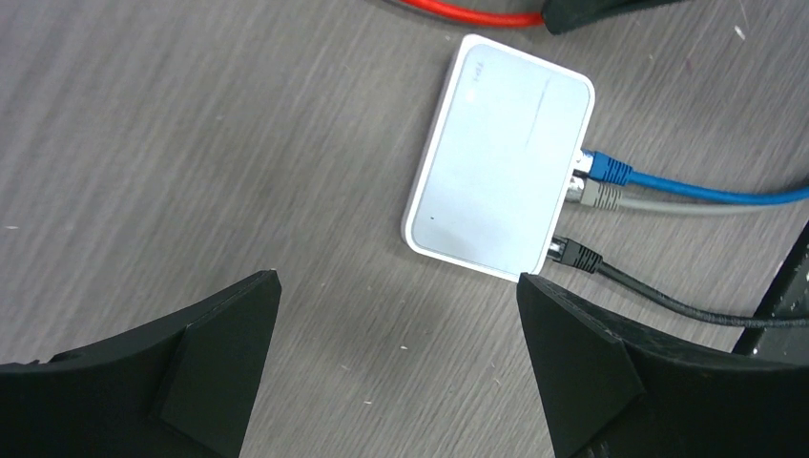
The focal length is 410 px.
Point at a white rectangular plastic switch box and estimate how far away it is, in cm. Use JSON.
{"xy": [501, 181], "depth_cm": 19.2}
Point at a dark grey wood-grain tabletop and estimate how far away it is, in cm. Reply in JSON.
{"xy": [191, 143], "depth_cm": 19.7}
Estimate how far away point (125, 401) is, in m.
0.068
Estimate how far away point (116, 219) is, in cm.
19.5
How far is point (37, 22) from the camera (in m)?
0.186
